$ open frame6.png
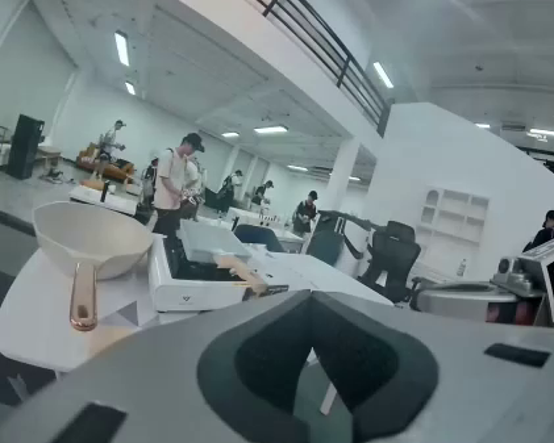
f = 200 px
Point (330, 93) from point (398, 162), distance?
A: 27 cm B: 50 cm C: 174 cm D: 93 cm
C
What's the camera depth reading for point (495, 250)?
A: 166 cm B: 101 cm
A
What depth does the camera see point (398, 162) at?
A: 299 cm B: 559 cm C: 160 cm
A
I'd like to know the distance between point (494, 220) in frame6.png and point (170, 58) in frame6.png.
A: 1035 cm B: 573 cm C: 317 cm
B
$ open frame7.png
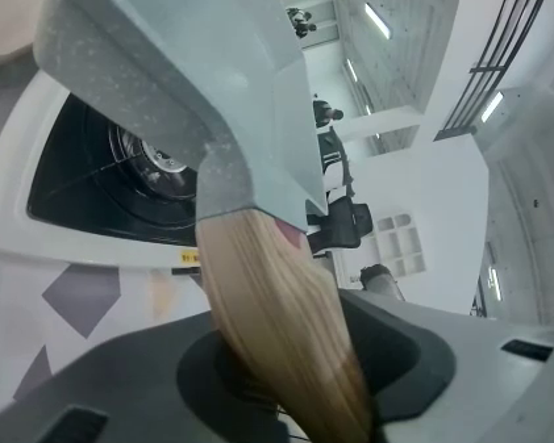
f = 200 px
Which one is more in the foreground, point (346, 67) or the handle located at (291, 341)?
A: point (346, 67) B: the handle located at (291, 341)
B
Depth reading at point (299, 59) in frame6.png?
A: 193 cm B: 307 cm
A
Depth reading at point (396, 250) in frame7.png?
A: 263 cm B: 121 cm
A
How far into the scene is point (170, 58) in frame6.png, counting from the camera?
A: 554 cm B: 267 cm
B
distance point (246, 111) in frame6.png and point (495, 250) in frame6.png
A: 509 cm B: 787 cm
A
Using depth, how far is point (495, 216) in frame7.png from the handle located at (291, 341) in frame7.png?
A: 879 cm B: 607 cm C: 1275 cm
B
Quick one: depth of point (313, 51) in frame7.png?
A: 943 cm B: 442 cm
B
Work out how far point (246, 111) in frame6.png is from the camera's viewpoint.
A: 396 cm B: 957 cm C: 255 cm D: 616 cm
A
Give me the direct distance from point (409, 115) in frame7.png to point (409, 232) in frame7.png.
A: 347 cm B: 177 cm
B
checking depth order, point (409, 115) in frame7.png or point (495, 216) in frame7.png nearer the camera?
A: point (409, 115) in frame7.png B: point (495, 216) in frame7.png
A
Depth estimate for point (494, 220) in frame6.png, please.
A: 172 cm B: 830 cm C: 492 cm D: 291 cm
A
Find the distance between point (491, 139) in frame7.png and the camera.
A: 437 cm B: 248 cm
B
